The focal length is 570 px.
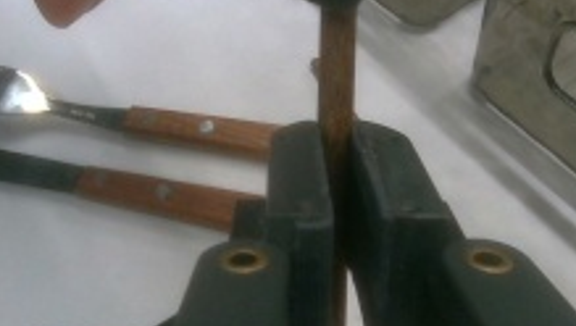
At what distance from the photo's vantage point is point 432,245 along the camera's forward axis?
0.074 meters

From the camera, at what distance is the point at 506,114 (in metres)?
0.226

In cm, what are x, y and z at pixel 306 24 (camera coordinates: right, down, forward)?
(0.9, -6.6, 26.9)

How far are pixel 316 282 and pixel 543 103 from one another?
0.528ft

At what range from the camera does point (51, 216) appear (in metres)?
0.224

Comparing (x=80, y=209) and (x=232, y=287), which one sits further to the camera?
(x=80, y=209)

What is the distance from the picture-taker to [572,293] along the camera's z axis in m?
0.189

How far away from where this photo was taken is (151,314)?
0.652 feet

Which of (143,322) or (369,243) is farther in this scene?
(143,322)

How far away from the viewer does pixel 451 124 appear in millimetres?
230

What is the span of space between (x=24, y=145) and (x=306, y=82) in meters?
0.124

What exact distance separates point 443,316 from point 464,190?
0.152 metres

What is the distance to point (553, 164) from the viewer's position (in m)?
0.215

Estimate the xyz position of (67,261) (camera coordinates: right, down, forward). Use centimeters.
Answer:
(-8.2, 3.6, 21.3)

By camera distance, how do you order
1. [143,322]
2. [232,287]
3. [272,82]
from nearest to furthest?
[232,287] → [143,322] → [272,82]

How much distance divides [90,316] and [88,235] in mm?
32

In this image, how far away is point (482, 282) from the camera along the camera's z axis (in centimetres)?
6.5

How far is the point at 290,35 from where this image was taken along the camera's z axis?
0.875 feet

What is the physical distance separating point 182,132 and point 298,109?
4.9cm

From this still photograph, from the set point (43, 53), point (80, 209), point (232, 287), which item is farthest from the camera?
point (43, 53)

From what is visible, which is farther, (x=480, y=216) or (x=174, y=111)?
(x=174, y=111)

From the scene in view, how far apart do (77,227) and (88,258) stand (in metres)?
0.015

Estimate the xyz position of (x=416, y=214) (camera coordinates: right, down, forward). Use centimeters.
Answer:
(1.6, 0.6, 7.3)
